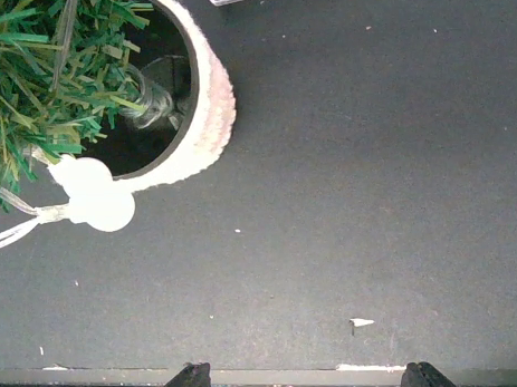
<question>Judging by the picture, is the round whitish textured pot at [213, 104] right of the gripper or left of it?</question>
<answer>Left</answer>
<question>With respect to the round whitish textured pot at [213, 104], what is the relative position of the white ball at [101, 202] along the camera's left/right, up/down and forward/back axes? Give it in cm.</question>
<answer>Left 1.6 centimeters, then down 5.8 centimeters, then back 9.5 centimeters</answer>
